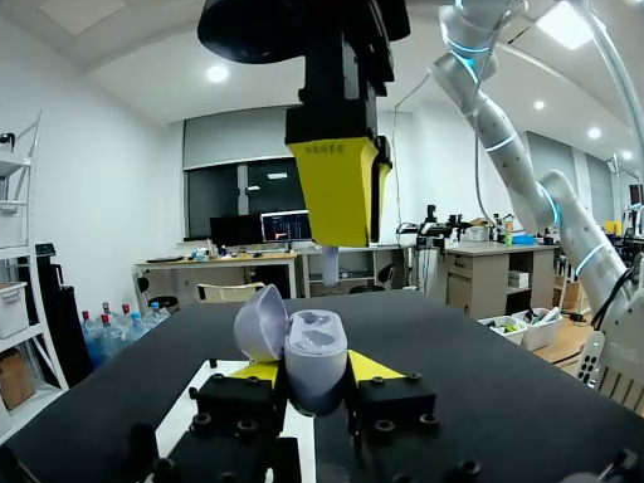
Q: Locate any case and estimate the distance from the camera (meters).
A: <313, 342>, 0.10 m
Q: Between the point at <294, 112> and the point at <420, 195>, which is at greater depth?
A: In terms of distance to the camera, between the point at <294, 112> and the point at <420, 195> the larger belongs to the point at <420, 195>.
Q: how far apart the point at <293, 361> and the point at <268, 188>
In meters, please.
A: As the crow flies, the point at <293, 361> to the point at <268, 188> is 3.17 m.
